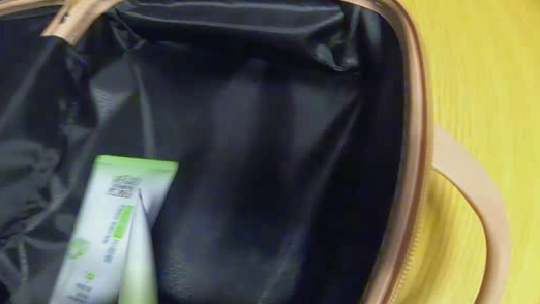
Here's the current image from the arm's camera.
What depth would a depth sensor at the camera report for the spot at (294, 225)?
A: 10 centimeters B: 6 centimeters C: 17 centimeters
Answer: C
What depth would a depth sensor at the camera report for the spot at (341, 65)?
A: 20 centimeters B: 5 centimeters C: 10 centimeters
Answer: A
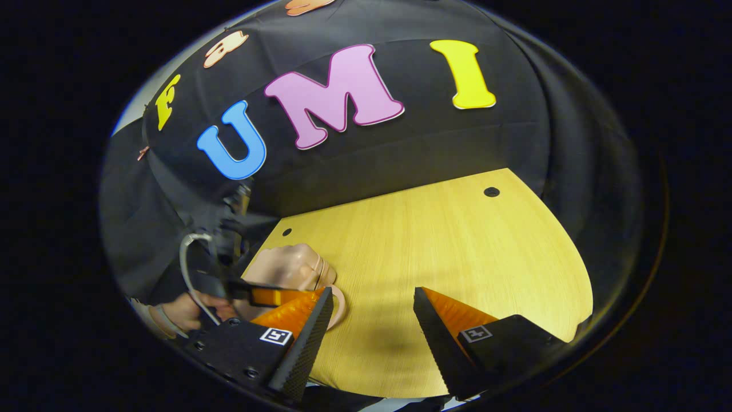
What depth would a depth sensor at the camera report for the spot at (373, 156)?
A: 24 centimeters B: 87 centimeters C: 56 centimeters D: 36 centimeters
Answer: C
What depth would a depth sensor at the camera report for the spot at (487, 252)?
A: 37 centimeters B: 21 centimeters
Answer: A
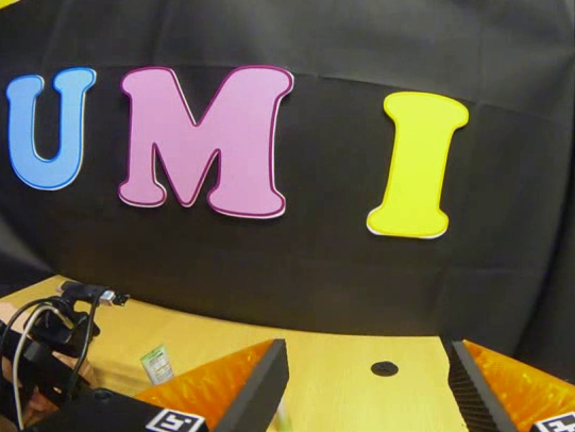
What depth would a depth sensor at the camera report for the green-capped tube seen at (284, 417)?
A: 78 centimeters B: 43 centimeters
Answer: B
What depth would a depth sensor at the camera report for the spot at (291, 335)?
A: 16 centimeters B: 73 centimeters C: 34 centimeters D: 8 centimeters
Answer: B
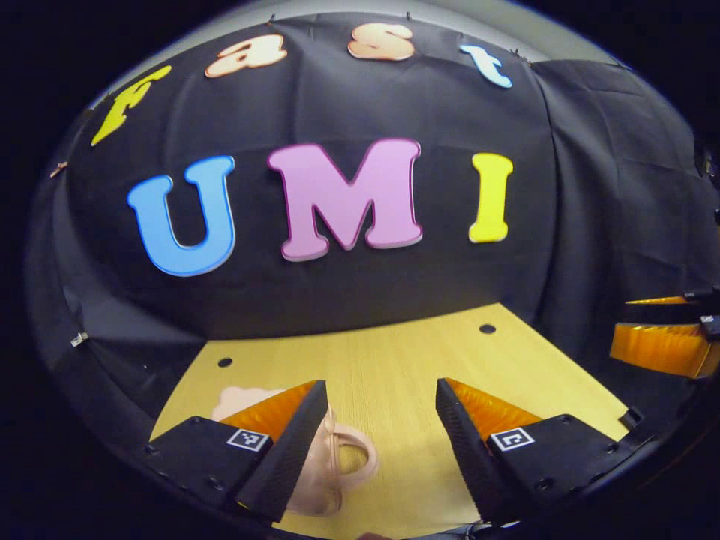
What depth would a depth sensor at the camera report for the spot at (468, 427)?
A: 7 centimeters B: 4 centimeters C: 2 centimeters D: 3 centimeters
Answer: A
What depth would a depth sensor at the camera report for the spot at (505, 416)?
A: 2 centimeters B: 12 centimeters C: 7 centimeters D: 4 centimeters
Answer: C
